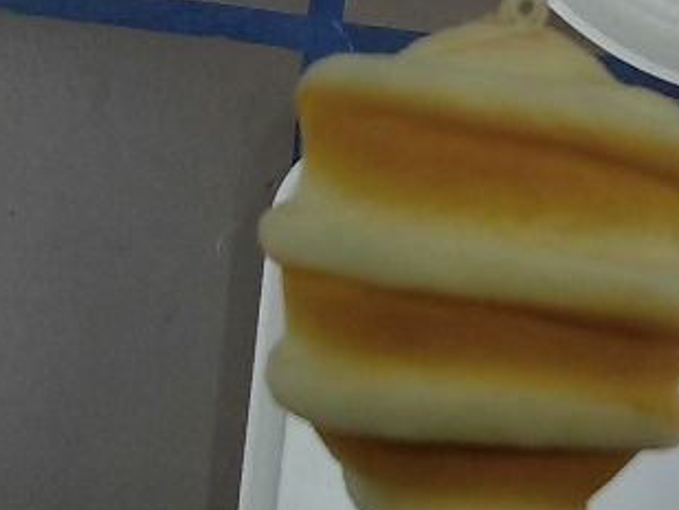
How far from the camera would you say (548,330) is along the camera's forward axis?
0.418 ft

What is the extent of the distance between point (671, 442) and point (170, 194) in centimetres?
19.5

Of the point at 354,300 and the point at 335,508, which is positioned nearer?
the point at 354,300

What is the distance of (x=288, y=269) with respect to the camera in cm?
13.5

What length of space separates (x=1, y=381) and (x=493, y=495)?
232 millimetres

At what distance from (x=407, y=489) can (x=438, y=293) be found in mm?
25

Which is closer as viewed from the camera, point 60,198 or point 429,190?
point 429,190

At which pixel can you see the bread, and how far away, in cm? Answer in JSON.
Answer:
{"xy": [493, 304], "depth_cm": 12.6}

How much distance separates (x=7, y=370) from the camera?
323mm

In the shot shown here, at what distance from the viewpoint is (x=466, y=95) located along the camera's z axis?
0.13 metres

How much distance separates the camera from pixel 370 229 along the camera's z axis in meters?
0.13

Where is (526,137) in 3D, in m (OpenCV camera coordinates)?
(0.023, -0.015, 0.126)

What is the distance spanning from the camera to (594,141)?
0.13 metres

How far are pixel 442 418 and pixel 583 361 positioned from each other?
0.064ft

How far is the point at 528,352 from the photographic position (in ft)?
0.42

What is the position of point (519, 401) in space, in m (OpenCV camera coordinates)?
(0.022, 0.018, 0.126)

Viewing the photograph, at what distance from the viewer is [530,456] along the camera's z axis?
12.9 centimetres

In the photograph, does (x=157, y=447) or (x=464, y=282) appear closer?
(x=464, y=282)
